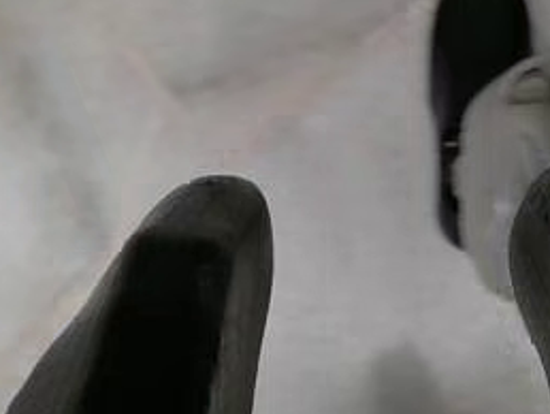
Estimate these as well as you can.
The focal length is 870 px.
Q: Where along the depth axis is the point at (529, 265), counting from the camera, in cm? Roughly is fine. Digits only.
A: 10
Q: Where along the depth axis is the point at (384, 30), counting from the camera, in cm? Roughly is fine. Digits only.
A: 61
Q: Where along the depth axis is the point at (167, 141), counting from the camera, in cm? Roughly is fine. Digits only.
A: 66
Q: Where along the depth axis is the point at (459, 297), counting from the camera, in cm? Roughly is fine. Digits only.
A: 64
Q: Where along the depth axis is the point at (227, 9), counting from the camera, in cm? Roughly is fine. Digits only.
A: 63
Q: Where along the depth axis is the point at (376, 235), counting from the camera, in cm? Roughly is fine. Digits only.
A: 65
